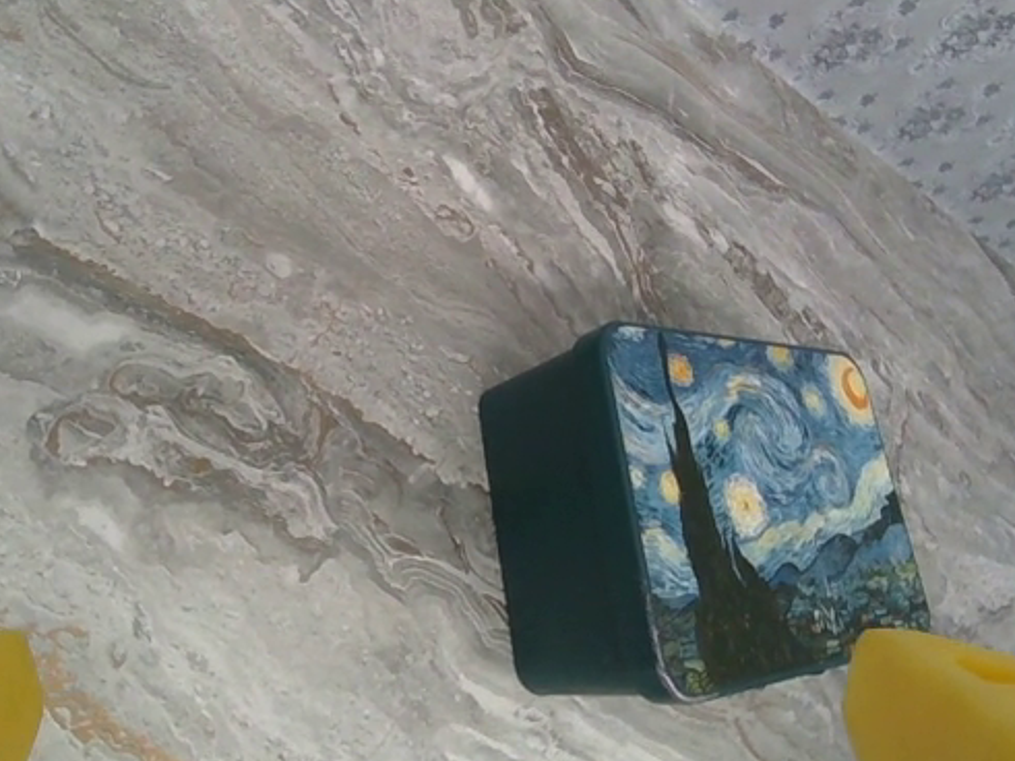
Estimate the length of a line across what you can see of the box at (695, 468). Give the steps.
Physical span ≈ 12.7 cm
Opposite edges: (674, 331), (729, 691)
Span in the image = sqrt((729 - 674)^2 + (691 - 331)^2) = 364 px
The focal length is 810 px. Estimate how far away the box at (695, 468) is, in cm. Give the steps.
Distance from the camera = focal length * physical span / span in the image = 810 * 12.7 / 364 = 28.3 cm
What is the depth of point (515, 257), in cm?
38.2
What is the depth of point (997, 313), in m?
0.699
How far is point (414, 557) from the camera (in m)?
0.301
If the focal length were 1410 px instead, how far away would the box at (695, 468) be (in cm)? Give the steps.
Distance from the camera = focal length * physical span / span in the image = 1410 * 12.7 / 364 = 49.2 cm
